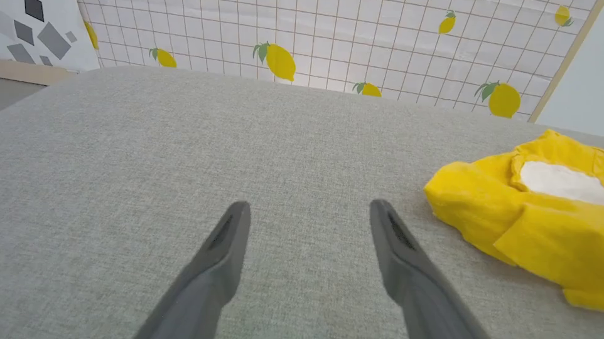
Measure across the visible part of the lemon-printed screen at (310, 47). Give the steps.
Actual size ≈ 122.1 cm
Edge pixels: (98, 47), (574, 47)
Size in pixels = 574 - 98 = 476 px
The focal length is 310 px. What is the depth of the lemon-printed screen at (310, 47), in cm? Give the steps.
Distance from the camera = focal length × actual size / size in pixels = 310 × 122.1 / 476 = 79.5 cm
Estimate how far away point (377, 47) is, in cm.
74.6
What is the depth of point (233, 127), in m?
0.246
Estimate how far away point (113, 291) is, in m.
0.137
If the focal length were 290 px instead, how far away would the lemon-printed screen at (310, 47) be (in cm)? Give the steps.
Distance from the camera = focal length × actual size / size in pixels = 290 × 122.1 / 476 = 74.4 cm
